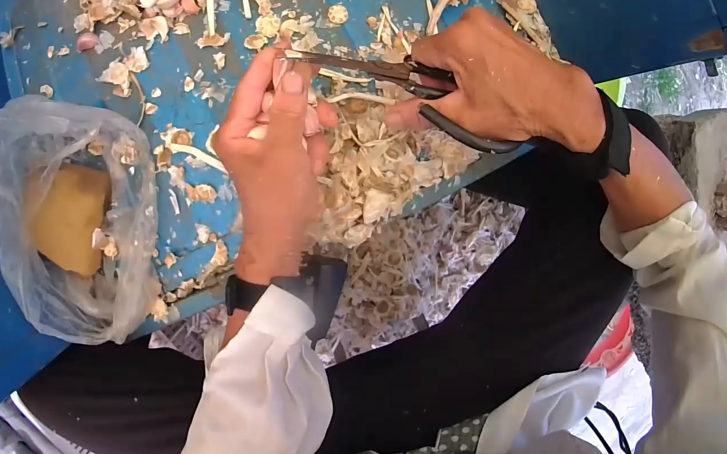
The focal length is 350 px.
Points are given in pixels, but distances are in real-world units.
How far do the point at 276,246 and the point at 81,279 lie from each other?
0.214 metres

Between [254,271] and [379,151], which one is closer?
[254,271]

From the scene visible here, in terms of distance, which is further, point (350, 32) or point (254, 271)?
point (350, 32)

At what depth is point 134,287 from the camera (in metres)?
0.254

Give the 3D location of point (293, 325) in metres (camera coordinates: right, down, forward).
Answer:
(-0.047, 0.070, 0.238)

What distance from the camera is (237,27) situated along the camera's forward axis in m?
0.273

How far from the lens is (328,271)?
28.4 centimetres

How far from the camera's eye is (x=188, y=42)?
26.5 centimetres

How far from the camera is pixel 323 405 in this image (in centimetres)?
25.3

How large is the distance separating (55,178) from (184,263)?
5.99 inches

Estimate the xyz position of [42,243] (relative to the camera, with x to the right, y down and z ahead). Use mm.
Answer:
(-287, 26, 220)

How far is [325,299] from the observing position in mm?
288

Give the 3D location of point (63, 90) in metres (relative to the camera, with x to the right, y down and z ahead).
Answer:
(-0.311, -0.140, 0.247)

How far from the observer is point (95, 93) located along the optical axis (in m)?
0.254

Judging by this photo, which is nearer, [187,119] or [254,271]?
[254,271]

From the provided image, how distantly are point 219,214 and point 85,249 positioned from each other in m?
0.136

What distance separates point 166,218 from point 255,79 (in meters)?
0.166

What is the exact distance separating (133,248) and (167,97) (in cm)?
14.5

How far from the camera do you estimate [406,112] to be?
0.224m

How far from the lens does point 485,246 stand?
25.43 inches

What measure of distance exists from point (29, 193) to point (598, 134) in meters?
0.438
